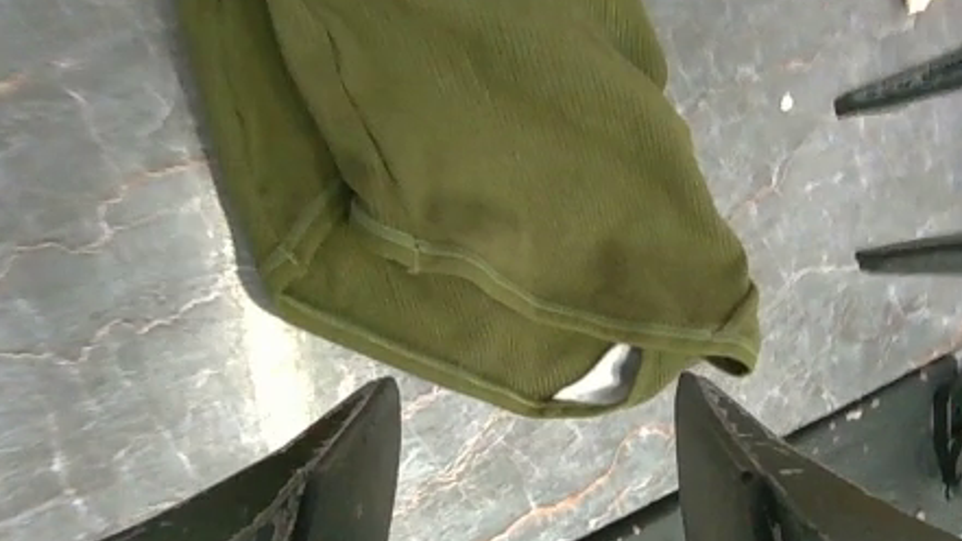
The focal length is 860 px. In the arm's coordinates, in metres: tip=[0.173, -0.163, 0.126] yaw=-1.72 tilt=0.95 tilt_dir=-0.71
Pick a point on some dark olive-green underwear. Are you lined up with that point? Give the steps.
Dark olive-green underwear: pixel (467, 193)
Where the gripper would land if lowered vertically: (291, 312)
Offset right in the image ≈ 0.059 m
Offset up in the image ≈ 0.033 m
Image right, in the arm's axes = (cos(yaw), sin(yaw)) = (cos(-1.72), sin(-1.72)) = (-0.149, -0.989)
Image up, in the arm's axes = (-sin(yaw), cos(yaw)) = (0.989, -0.149)
Move = offset right * image right + offset up * image up = 0.059 * (-0.149, -0.989) + 0.033 * (0.989, -0.149) = (0.024, -0.063) m
Target = tip + move = (0.173, -0.163) + (0.024, -0.063) = (0.197, -0.226) m
Length of the move = sqrt(0.024^2 + (-0.063)^2) = 0.067 m
Lined up (within 0.02 m)? 0.067 >= 0.02, so no
